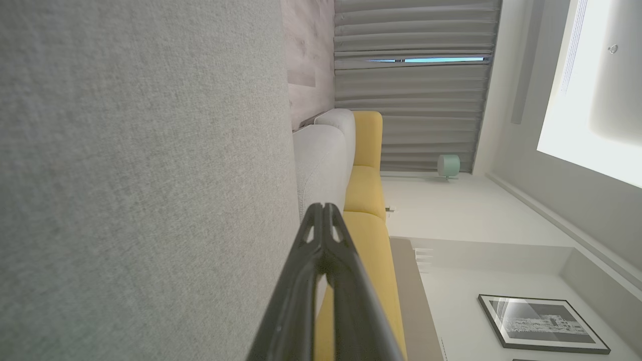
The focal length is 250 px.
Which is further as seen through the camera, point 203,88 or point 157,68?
point 203,88

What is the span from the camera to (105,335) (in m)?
0.104

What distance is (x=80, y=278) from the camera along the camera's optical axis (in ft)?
0.308

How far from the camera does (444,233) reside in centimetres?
202.4

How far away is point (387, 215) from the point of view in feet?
7.687

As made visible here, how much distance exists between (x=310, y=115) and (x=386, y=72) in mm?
1736

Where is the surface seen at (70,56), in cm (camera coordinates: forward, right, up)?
(8.8, -9.6, 5.2)

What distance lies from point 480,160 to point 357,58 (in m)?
2.176

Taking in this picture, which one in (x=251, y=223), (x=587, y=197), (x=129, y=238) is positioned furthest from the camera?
(x=587, y=197)

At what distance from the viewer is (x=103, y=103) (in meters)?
0.101

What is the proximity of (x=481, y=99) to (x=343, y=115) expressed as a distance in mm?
2241

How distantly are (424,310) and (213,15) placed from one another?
1.525 m

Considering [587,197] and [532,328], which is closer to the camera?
[532,328]

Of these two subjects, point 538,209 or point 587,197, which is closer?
point 587,197

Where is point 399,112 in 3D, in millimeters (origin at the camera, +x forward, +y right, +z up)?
(3352, 1084, 1088)

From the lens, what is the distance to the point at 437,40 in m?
2.984

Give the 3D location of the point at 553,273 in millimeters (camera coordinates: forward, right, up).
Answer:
(1867, 1852, -659)

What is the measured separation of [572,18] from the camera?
206.3 cm

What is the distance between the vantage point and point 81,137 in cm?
9.3

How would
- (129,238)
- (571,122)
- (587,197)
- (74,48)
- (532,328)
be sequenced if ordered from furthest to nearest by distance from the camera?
(571,122)
(587,197)
(532,328)
(129,238)
(74,48)

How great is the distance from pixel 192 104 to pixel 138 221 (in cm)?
7.9

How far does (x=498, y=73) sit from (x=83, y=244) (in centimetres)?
393.6

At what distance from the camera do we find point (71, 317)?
0.297ft
